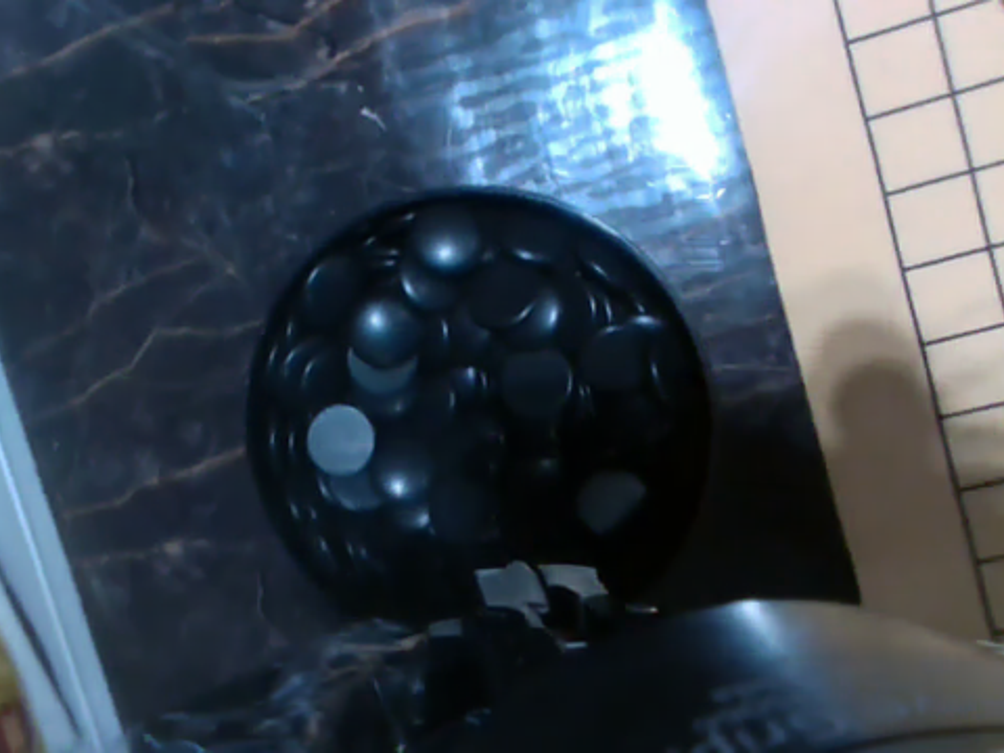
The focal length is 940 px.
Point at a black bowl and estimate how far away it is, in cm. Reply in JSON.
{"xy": [475, 321], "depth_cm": 26.4}
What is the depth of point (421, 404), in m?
0.272
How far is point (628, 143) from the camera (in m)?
0.292
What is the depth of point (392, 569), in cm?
27.3
